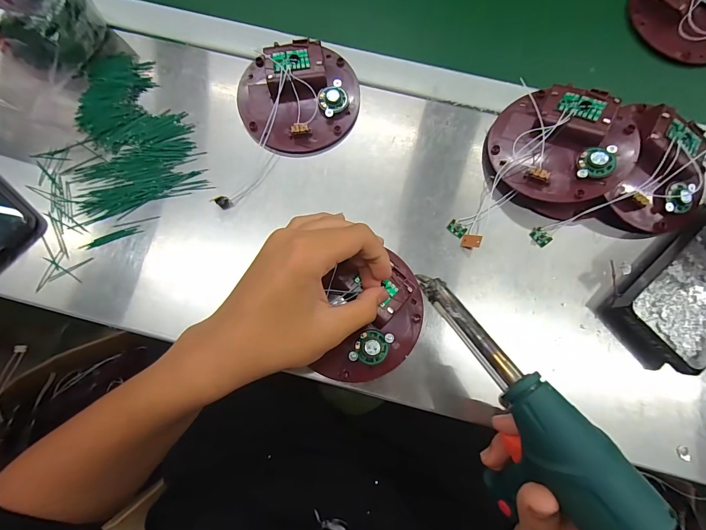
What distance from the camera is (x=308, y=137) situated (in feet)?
1.076

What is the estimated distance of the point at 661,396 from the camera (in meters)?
0.281

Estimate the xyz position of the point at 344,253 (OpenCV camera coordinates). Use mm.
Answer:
(-6, -7, 219)

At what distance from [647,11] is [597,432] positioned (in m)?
0.453

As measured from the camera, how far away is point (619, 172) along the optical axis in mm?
296

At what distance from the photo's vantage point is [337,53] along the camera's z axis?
0.343m

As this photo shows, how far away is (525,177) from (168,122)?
0.355 meters

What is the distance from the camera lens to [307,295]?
0.683 feet

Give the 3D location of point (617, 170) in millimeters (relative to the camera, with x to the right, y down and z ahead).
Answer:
(236, -84, 294)

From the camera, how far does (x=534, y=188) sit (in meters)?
0.305

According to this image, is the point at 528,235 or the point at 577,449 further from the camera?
the point at 528,235

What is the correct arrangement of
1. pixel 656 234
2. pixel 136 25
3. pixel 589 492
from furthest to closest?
1. pixel 136 25
2. pixel 656 234
3. pixel 589 492

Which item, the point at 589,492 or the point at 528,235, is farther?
the point at 528,235

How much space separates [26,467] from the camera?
9.71 inches

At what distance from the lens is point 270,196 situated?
0.321 metres

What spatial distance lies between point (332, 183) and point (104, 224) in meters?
0.222

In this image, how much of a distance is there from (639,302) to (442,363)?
0.611 ft

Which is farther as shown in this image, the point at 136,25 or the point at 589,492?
the point at 136,25

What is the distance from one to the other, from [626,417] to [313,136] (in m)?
0.379

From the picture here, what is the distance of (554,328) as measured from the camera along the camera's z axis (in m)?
0.294

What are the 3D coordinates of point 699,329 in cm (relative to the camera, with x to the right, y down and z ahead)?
(29.8, 5.6, 28.3)

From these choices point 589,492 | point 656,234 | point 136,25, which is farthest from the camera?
point 136,25

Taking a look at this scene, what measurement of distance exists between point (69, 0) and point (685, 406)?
662mm
